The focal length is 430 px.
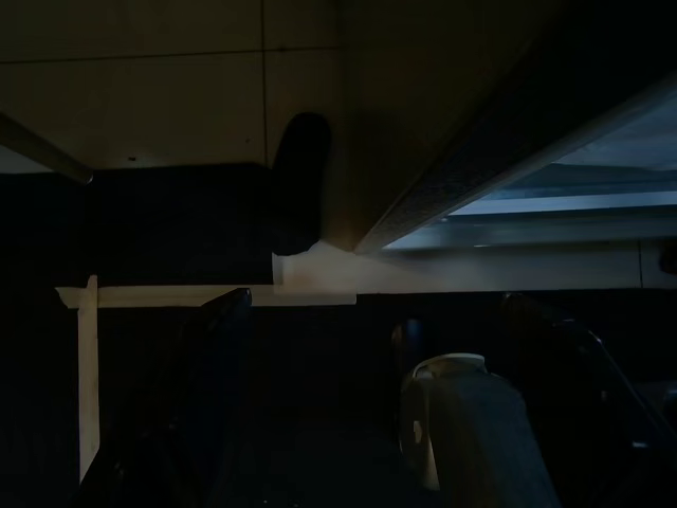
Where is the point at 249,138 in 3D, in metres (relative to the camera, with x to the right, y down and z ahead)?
(-0.137, -0.167, 0.623)

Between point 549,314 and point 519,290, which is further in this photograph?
point 519,290

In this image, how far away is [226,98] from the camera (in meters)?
0.622

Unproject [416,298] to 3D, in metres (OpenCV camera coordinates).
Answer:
(0.107, 0.067, 0.629)

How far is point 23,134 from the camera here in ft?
1.656

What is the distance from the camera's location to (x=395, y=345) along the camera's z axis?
62.8 cm

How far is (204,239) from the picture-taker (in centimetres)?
62.4

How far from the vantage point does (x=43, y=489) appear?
62.0 cm

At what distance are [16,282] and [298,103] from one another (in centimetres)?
48.5

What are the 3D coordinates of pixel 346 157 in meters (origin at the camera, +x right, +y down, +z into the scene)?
(0.004, -0.139, 0.624)

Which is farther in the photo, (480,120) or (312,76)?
(312,76)

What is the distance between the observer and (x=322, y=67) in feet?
2.041

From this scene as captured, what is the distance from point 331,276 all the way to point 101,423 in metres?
0.398

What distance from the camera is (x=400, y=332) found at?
0.628 meters

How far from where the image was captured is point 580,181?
34.1cm

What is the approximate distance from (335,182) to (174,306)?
29.6 cm

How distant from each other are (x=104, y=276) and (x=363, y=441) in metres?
0.447

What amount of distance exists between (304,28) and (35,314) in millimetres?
570

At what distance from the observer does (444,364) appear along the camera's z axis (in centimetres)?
42.8

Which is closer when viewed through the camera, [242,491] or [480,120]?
[480,120]

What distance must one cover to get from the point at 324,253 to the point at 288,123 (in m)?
0.196
